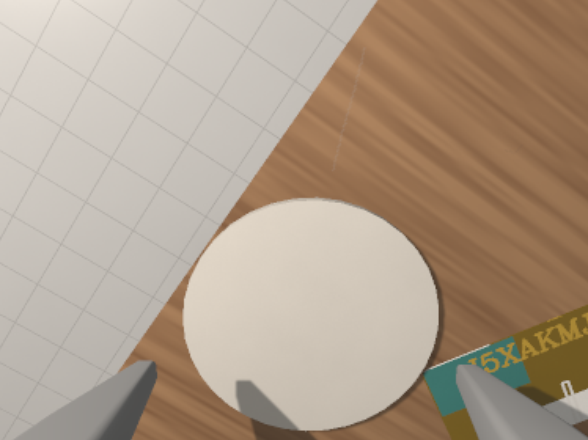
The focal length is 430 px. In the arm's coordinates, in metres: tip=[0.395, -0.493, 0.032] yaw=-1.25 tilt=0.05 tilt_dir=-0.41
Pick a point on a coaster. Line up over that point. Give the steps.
Coaster: at (310, 315)
Where the gripper would land: (302, 315)
Gap right in the image ≈ 0.003 m
Gap up in the image ≈ 0.000 m
Image right, in the arm's axes = (cos(yaw), sin(yaw)) = (cos(-1.25), sin(-1.25)) = (0.315, -0.949)
Image up, in the arm's axes = (-sin(yaw), cos(yaw)) = (0.949, 0.315)
Move = gap right × image right + gap up × image up = 0.003 × (0.315, -0.949) + 0.000 × (0.949, 0.315) = (0.001, -0.003) m
Goal = tip + move = (0.395, -0.493) + (0.001, -0.003) = (0.396, -0.496) m
Length of the move = √(0.001² + (-0.003)²) = 0.003 m
Lined up before the move (within 0.02 m)? 0.003 < 0.02, so yes
